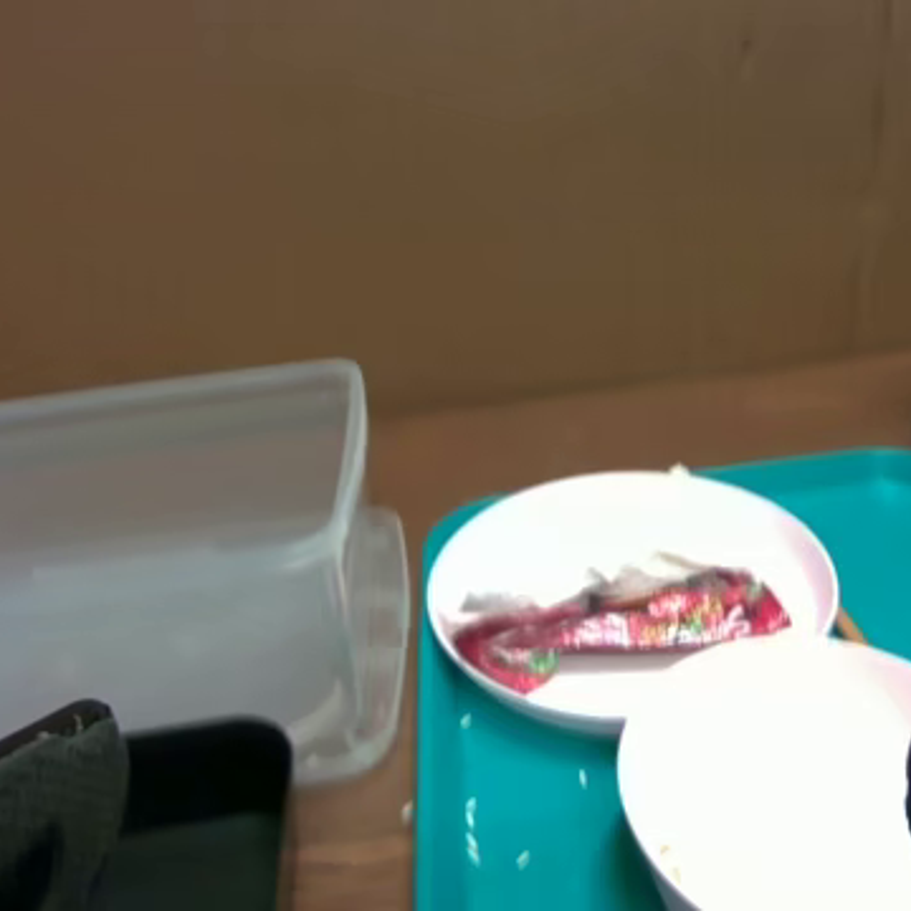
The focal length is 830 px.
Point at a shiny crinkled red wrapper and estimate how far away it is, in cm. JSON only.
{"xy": [697, 611], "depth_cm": 34.9}
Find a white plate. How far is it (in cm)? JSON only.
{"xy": [583, 522], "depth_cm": 44.6}
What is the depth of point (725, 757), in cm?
28.7
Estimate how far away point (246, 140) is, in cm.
54.0
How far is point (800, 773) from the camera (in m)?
0.288
